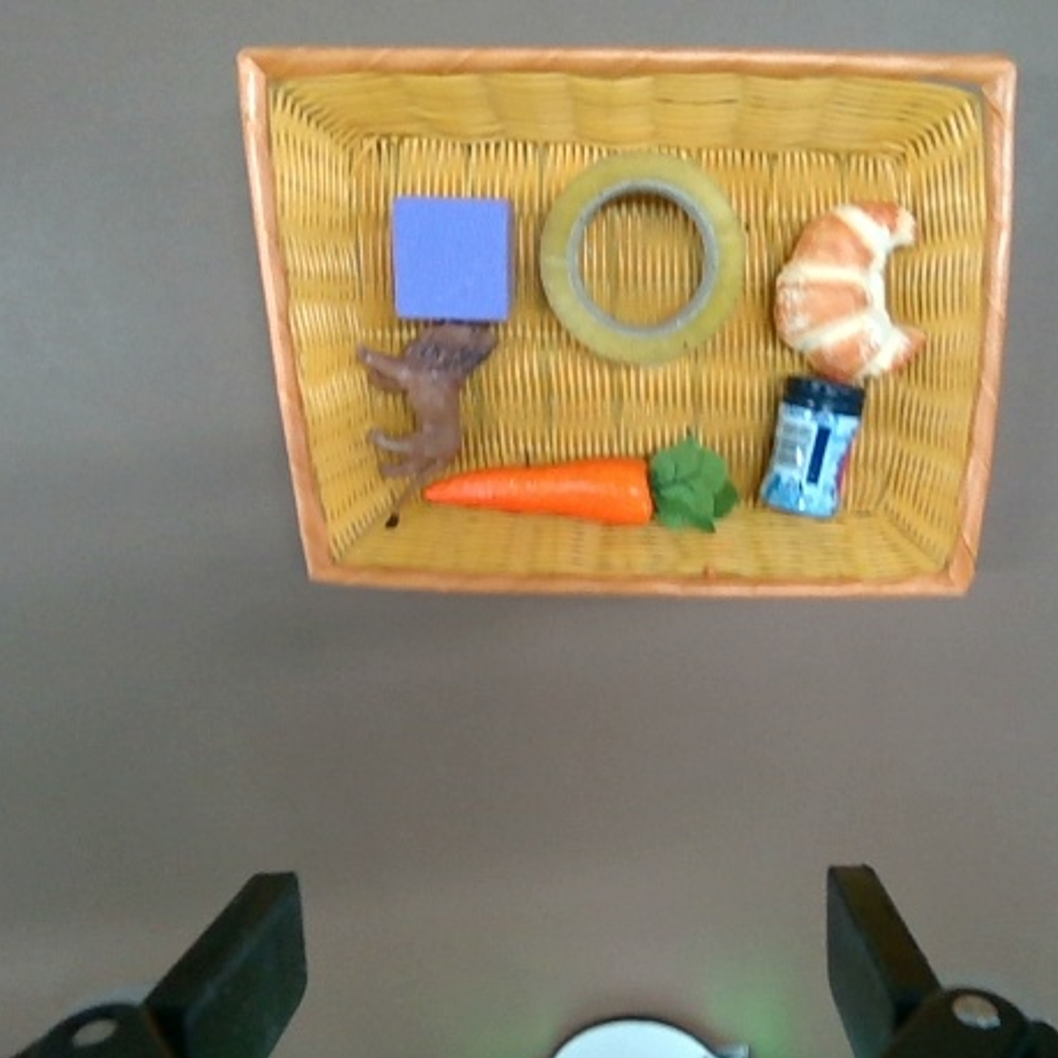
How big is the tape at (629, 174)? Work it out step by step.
Real span ≈ 11.4 cm
Opposite edges: (570, 185), (715, 330)
Apparent span = √((715 - 570)² + (330 - 185)²) = 205 px
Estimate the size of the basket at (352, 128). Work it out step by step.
Real span ≈ 39.6 cm
Opposite edges: (268, 317), (1002, 326)
Apparent span = √((1002 - 268)² + (326 - 317)²) = 734 px
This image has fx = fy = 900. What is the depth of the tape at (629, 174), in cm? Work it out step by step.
Depth = focal length × real span / apparent span = 900 × 11.4 / 205 = 50.0 cm
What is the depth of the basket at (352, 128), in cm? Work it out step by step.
Depth = focal length × real span / apparent span = 900 × 39.6 / 734 = 48.6 cm
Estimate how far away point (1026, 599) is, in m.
0.595
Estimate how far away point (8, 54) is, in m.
0.503
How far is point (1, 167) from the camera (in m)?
0.520
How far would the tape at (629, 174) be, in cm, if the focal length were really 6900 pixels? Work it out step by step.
Depth = focal length × real span / apparent span = 6900 × 11.4 / 205 = 383.7 cm
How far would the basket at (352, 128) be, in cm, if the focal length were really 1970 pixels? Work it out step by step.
Depth = focal length × real span / apparent span = 1970 × 39.6 / 734 = 106.3 cm
